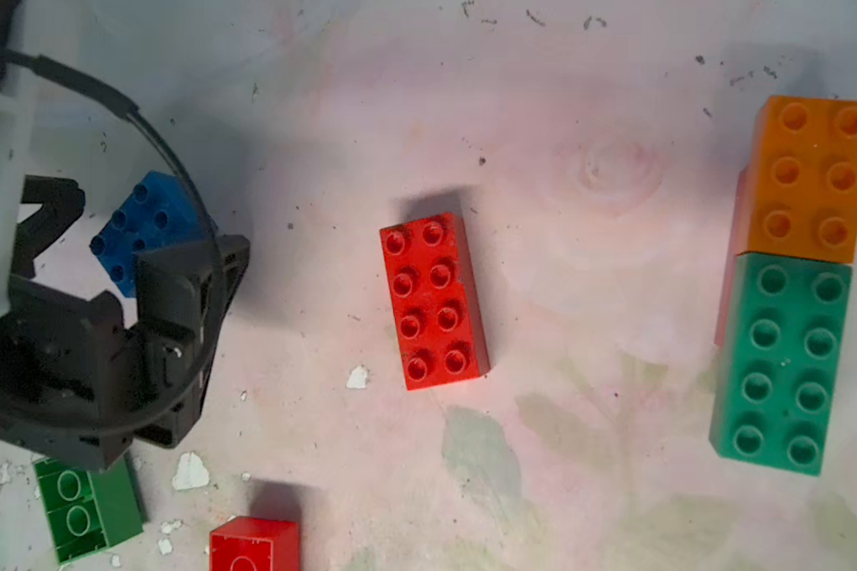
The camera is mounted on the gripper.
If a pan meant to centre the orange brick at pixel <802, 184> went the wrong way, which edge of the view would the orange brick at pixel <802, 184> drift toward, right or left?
right
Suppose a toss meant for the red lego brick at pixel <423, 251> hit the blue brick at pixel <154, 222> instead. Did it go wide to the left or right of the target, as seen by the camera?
left
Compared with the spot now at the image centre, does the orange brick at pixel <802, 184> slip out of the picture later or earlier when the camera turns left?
earlier
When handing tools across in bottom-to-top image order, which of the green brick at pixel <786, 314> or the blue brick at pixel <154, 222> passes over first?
the green brick
